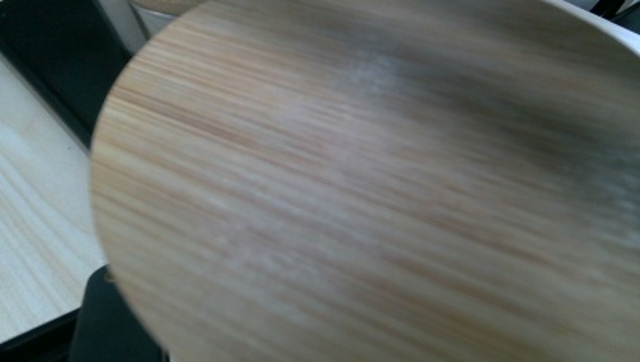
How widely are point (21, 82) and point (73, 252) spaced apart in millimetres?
125

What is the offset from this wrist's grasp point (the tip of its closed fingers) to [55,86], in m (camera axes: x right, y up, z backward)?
(-0.159, 0.060, -0.073)

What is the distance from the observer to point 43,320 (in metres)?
0.135

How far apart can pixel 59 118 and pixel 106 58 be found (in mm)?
45

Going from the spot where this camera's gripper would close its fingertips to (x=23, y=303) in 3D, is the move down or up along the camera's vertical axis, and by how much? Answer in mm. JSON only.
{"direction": "down", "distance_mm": 46}

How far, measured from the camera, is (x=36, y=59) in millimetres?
196

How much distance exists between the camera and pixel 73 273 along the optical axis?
0.475 feet

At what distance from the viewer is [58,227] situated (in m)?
0.155

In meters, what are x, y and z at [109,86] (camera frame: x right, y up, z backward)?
(-0.121, 0.054, -0.188)

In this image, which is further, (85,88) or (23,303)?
(85,88)

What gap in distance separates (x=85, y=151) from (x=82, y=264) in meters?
0.064

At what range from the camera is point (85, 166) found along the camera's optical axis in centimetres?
17.2

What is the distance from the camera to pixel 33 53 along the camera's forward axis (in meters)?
0.198

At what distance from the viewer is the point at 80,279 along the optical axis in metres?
0.144

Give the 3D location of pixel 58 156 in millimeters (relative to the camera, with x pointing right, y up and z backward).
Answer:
(-140, 13, -174)

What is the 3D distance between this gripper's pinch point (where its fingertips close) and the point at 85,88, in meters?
0.172

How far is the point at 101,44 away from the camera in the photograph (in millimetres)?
204

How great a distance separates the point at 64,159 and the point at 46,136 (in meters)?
0.021

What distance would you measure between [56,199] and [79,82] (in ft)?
0.237

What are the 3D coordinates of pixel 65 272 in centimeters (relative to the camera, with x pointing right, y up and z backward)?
(-11.3, -4.1, -14.5)

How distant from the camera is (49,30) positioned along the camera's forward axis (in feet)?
0.683

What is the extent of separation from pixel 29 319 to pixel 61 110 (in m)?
0.103
